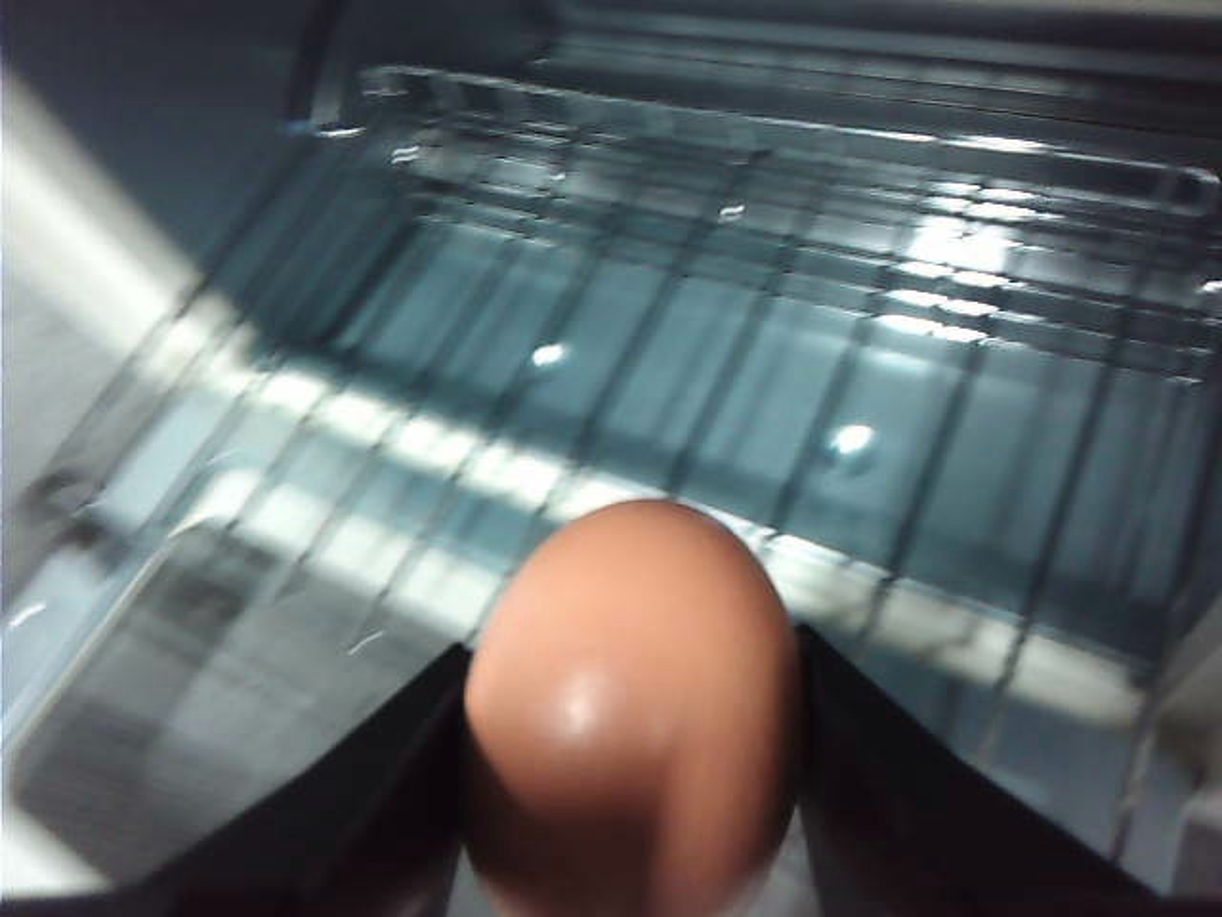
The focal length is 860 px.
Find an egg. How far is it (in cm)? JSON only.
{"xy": [631, 702], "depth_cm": 9.3}
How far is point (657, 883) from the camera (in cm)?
9.0
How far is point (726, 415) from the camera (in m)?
0.254
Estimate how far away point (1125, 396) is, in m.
0.231
